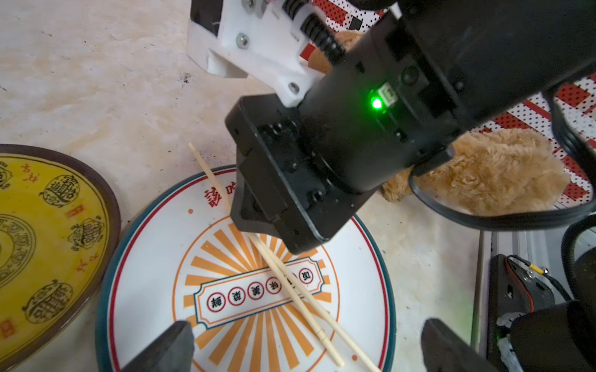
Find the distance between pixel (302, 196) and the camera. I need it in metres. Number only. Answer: 0.106
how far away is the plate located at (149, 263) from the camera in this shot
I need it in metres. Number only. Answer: 0.177
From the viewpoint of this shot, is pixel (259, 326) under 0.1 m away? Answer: no
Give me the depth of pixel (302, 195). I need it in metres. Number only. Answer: 0.106
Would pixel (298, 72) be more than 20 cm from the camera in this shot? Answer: no
